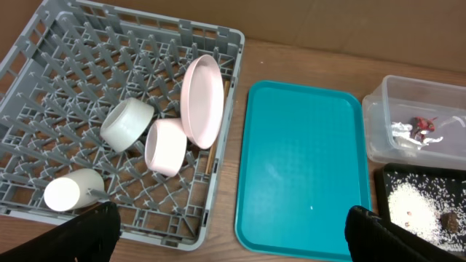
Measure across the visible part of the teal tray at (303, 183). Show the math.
True size ~ 30.5 cm
Opposite edges: (240, 164), (368, 178)
Size in the image = sqrt((368 - 240)**2 + (178 - 164)**2) = 129 px
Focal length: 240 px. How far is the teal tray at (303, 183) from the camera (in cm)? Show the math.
Depth = focal length * true size / size in the image = 240 * 30.5 / 129 = 56.7 cm
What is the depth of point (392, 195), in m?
0.554
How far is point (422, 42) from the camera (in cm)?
63.4
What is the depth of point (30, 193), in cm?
48.4
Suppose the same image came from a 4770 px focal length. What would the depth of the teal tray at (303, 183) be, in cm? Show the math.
Depth = focal length * true size / size in the image = 4770 * 30.5 / 129 = 1127.8 cm
